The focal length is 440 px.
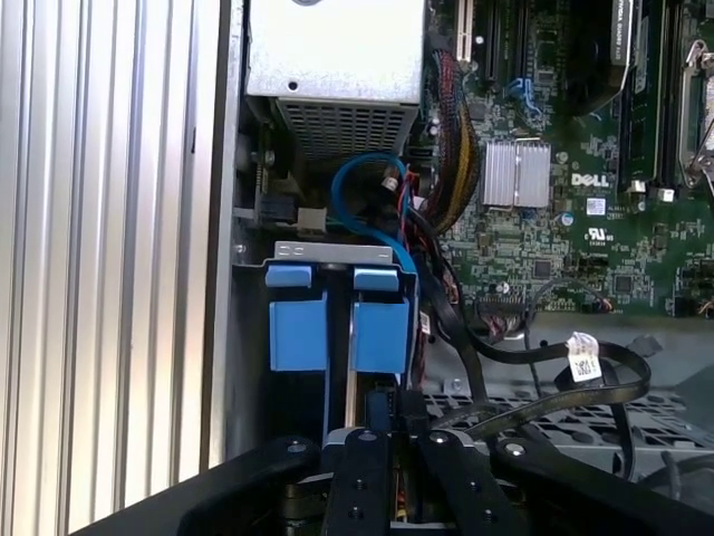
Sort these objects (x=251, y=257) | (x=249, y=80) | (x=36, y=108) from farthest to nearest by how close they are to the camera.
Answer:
(x=36, y=108) → (x=251, y=257) → (x=249, y=80)

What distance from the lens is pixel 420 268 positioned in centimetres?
21.7

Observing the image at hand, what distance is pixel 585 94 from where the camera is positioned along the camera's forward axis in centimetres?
26.0

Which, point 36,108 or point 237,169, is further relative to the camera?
point 36,108

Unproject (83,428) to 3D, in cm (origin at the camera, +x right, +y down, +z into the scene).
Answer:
(-20.1, 11.4, 32.0)

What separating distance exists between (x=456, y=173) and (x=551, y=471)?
161mm

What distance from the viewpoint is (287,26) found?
0.155m

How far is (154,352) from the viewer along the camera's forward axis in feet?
1.051

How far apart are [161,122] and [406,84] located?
0.764 ft

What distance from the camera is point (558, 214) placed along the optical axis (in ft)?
0.990

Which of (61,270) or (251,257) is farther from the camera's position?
(61,270)

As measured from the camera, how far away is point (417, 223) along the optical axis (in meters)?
0.223

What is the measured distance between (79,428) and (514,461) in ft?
1.094

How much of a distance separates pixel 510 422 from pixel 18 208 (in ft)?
1.160

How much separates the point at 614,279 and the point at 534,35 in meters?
0.177

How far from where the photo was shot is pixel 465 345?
199 millimetres

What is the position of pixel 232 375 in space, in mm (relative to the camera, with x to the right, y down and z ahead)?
(-49, 40, 170)

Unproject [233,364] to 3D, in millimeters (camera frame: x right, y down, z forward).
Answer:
(-48, 35, 171)

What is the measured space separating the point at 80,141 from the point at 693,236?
441mm

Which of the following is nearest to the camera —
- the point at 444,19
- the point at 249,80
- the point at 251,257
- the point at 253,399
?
the point at 249,80

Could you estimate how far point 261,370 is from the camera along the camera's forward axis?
0.218m

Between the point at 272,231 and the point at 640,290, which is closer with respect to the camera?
the point at 272,231

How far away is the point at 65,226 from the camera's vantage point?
0.316m
